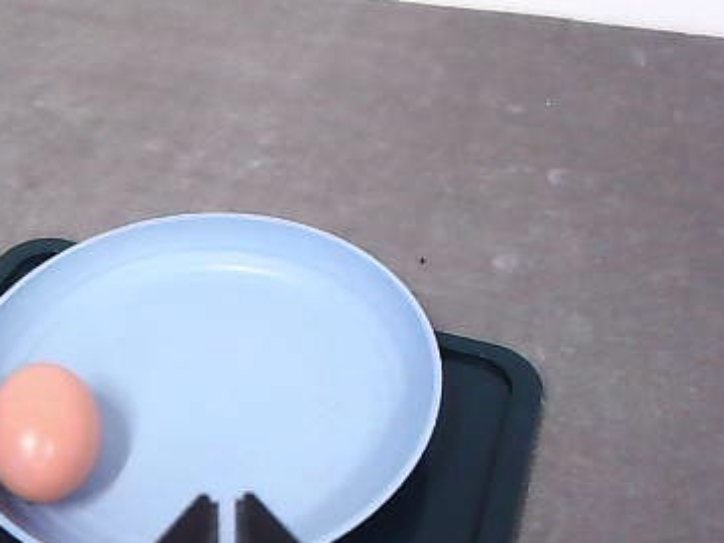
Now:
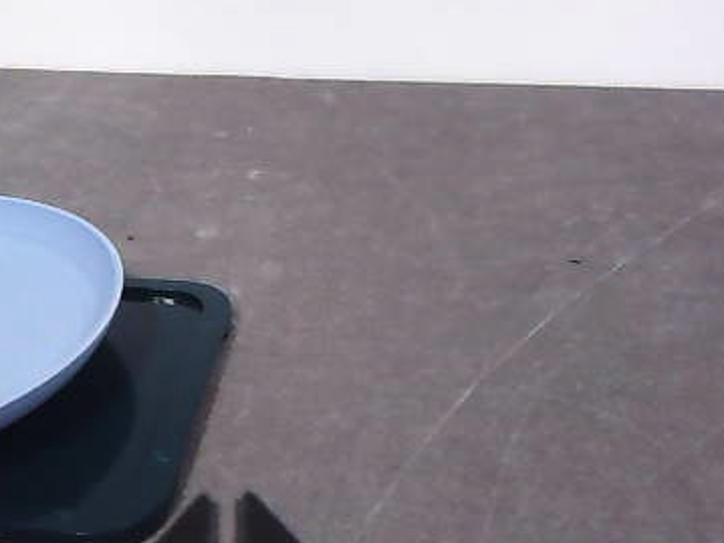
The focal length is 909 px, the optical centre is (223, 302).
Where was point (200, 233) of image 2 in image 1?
[498, 262]
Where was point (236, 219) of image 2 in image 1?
[538, 244]
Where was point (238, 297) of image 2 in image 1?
[545, 365]
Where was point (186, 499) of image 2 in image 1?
out of view
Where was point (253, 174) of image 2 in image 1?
[554, 176]
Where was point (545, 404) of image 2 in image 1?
out of view
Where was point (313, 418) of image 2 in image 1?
out of view
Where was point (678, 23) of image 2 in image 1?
out of view
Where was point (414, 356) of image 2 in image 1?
out of view
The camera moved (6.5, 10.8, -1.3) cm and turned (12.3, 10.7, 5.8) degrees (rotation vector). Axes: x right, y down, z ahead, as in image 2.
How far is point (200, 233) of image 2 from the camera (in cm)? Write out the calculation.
Same point in image 1: (498, 262)
Lens distortion: small
Corrected for the turn = (498, 262) rotated by (-12.3, -10.7, -5.8) degrees = (327, 438)
Shift in y = 438 − 233 = 205 px
Pixels from centre = 438 − 302 = 136 px
Depth = (focal length × move down − pixels from centre × move ahead) / shift = (909 × 10.8 − 136 × (-1.3)) / 205 = (9817.2 − (-176.8)) / 205 = 9994 / 205 = 48.8 cm
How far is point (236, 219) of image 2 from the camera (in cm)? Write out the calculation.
Same point in image 1: (538, 244)
Lens distortion: small
Corrected for the turn = (538, 244) rotated by (-12.3, -10.7, -5.8) degrees = (361, 417)
Shift in y = 417 − 219 = 198 px
Pixels from centre = 417 − 302 = 115 px
Depth = (focal length × move down − pixels from centre × move ahead) / shift = (909 × 10.8 − 115 × (-1.3)) / 198 = (9817.2 − (-149.5)) / 198 = 9966.7 / 198 = 50.3 cm
